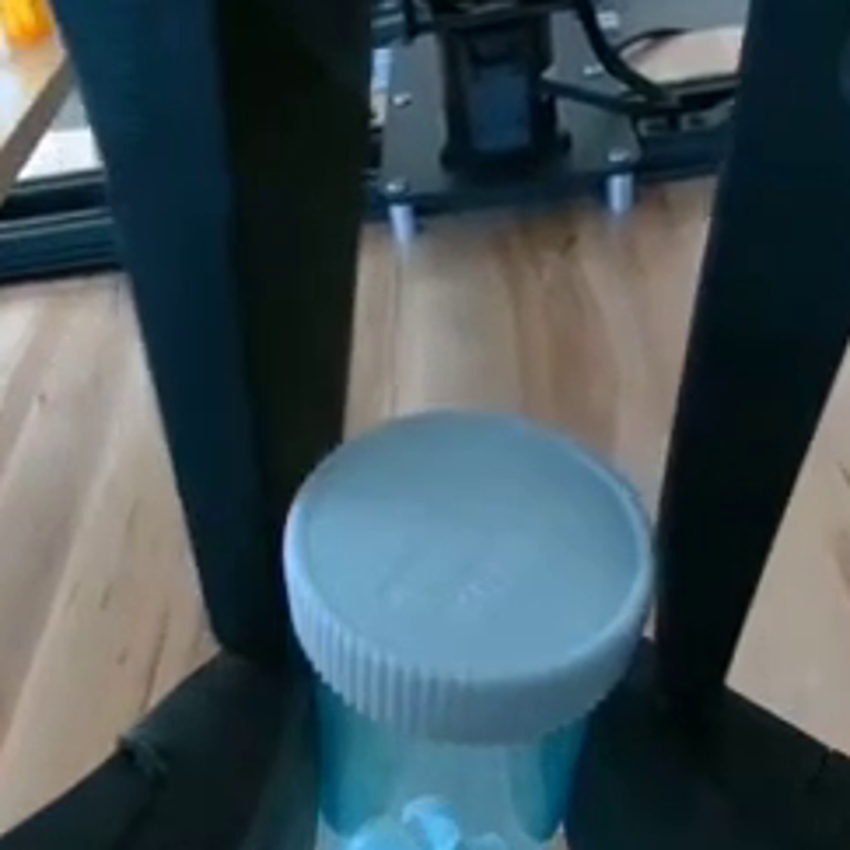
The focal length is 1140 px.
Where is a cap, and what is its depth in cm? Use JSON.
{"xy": [470, 536], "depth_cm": 8.1}
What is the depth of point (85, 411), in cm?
49.5
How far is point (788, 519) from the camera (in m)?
0.368
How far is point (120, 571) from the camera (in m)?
0.410
